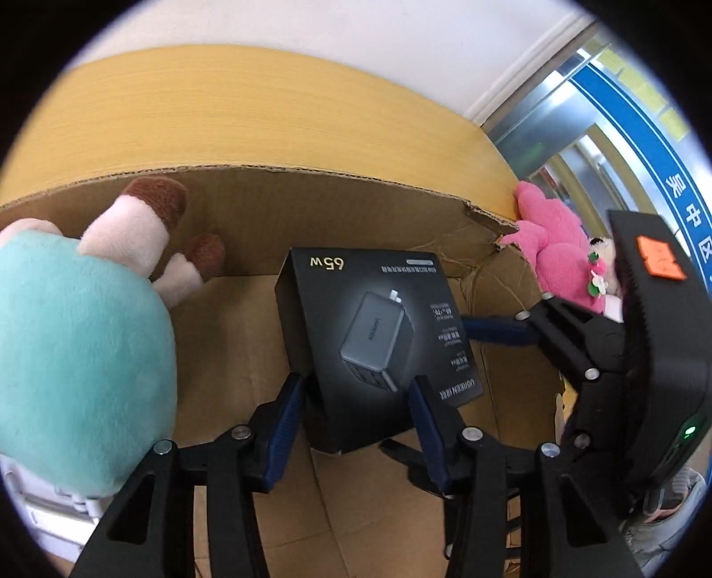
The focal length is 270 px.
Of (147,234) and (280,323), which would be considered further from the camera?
(280,323)

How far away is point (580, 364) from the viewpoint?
11.2cm

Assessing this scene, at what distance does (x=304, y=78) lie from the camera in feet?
0.989

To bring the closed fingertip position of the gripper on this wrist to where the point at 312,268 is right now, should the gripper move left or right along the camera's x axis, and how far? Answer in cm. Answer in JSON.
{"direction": "left", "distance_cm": 2.1}

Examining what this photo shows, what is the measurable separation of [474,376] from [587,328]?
0.269 feet

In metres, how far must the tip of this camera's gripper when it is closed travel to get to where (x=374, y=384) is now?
0.015

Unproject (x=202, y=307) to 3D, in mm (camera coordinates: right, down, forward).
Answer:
(-88, 0, 138)

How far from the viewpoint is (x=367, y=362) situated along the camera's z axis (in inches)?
4.68

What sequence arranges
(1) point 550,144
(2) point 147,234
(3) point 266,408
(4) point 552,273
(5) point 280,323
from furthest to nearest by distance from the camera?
(1) point 550,144 → (4) point 552,273 → (5) point 280,323 → (3) point 266,408 → (2) point 147,234

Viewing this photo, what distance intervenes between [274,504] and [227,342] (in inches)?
3.71

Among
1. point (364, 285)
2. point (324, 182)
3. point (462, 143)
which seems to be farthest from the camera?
point (462, 143)

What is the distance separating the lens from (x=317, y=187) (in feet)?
0.376

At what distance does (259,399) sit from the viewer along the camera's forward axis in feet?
0.444

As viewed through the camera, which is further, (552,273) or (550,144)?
(550,144)

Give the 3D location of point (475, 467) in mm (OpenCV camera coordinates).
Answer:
(32, 44, 62)

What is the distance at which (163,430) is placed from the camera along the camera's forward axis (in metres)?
0.068

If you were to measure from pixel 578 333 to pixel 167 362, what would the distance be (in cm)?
20.6

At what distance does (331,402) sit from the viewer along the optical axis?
10.8 centimetres

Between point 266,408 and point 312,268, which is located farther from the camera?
point 312,268

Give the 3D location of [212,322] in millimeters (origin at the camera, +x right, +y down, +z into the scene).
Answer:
(-82, 8, 138)

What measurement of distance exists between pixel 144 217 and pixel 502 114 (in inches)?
33.53

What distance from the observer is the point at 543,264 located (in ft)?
0.902

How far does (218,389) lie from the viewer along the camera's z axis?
0.417ft

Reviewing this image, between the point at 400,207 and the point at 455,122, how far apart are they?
1.846 feet

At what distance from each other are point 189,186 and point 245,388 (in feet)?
0.340

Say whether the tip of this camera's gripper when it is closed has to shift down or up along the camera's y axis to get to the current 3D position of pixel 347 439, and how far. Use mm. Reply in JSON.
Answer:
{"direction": "down", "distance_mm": 20}

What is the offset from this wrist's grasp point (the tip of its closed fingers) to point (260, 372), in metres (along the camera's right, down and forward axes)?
(-0.053, 0.001, 0.011)
